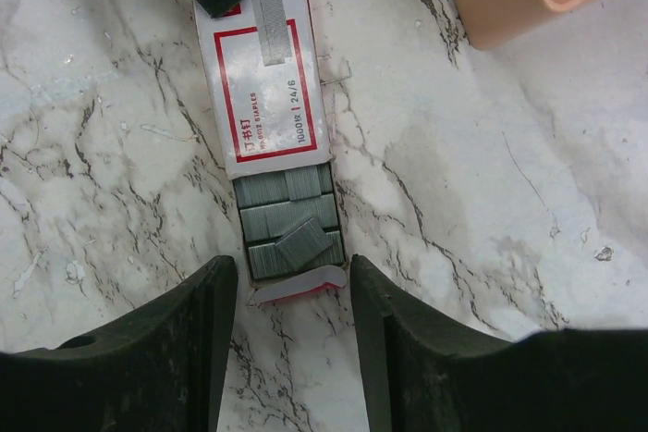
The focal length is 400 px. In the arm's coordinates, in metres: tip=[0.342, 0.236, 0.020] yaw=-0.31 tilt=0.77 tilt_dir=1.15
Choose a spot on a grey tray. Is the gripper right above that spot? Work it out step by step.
Grey tray: pixel (289, 230)
Spot straight below the gripper: (291, 263)
Offset right in the picture ≈ -0.001 m
Offset up in the picture ≈ 0.013 m
Picture right, in the arm's axes = (cos(yaw), sin(yaw)) = (cos(-0.31), sin(-0.31)) = (0.952, -0.305)
Picture up, in the arm's axes = (-sin(yaw), cos(yaw)) = (0.305, 0.952)
Move = offset right × picture right + offset up × picture up = -0.001 × (0.952, -0.305) + 0.013 × (0.305, 0.952) = (0.003, 0.013) m
New position = tip + move = (0.342, 0.236) + (0.003, 0.013) = (0.345, 0.249) m
Distance to move = √(0.003² + 0.013²) = 0.013 m
Lined up (within 0.02 m)? 0.013 < 0.02, so yes
